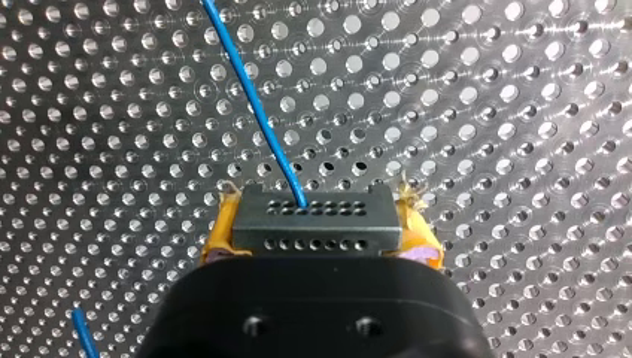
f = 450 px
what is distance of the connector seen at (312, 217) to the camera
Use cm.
12.8 centimetres.
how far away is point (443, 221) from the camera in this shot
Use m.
0.268 metres.
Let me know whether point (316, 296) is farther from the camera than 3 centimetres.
Yep.
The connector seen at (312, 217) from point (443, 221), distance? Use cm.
16.1 centimetres.
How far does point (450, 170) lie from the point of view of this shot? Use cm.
25.6 centimetres.
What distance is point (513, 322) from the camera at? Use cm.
28.4 centimetres.
